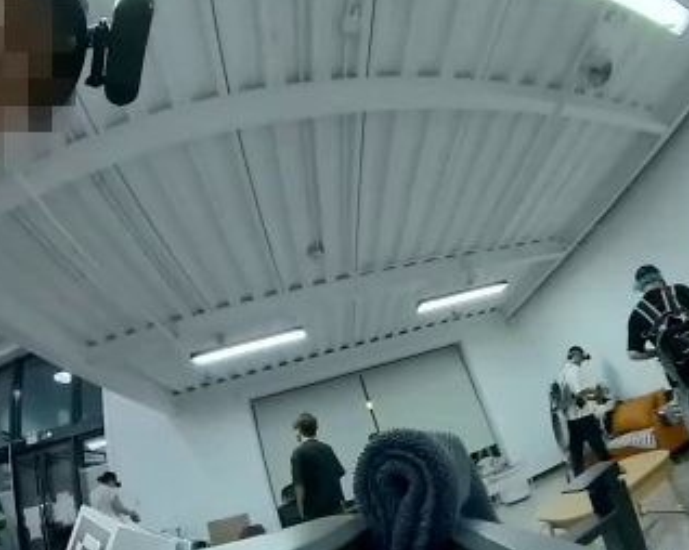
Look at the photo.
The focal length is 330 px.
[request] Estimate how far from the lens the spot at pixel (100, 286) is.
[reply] roughly 2.52 m
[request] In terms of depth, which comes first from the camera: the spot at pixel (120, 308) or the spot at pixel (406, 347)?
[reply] the spot at pixel (120, 308)
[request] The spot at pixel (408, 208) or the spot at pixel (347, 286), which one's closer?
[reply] the spot at pixel (408, 208)
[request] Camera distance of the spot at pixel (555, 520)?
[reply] roughly 1.20 m
